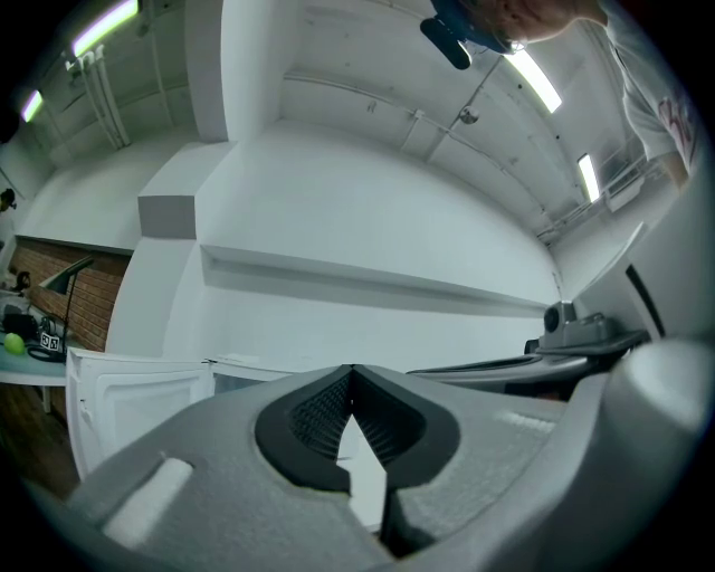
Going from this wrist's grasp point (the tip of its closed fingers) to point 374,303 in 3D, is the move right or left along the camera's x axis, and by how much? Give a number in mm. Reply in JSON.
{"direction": "right", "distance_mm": 104}

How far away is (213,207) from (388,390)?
103.8 cm

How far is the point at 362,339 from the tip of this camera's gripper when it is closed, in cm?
77.7

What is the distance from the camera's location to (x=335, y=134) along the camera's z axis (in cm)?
133.8

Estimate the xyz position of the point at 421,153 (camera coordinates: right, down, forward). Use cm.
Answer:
(77.7, -152.7, 160.1)

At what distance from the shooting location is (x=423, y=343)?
941 millimetres

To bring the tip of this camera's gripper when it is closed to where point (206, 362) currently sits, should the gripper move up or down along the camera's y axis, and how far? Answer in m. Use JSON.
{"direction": "down", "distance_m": 0.148}

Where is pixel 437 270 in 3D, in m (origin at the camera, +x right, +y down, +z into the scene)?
(0.503, -0.082, 0.968)

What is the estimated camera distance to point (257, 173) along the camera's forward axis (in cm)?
87.4

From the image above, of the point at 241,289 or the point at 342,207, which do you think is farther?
the point at 342,207

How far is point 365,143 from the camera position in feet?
4.646

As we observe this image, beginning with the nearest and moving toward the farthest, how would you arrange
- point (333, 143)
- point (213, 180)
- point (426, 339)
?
point (213, 180)
point (426, 339)
point (333, 143)

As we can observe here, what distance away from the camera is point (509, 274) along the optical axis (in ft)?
4.335

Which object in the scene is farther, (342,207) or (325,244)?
(342,207)

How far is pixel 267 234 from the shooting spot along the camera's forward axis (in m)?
0.742

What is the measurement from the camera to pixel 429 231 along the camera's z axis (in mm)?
1101

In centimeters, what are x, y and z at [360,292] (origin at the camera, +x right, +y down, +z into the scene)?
(2.9, 4.4, 94.6)

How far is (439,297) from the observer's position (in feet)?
3.622

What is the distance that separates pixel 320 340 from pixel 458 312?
0.983m

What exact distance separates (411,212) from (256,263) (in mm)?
1054

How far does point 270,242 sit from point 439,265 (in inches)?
38.02

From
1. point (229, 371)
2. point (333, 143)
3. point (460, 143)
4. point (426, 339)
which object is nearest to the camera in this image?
point (229, 371)

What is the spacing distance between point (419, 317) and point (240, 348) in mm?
987

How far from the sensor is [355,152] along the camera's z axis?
1.277 metres

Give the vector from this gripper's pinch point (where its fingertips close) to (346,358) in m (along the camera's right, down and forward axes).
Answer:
(-0.048, 0.312, 0.683)

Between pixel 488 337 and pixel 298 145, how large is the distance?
86.27 inches

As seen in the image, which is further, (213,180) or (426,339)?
(426,339)
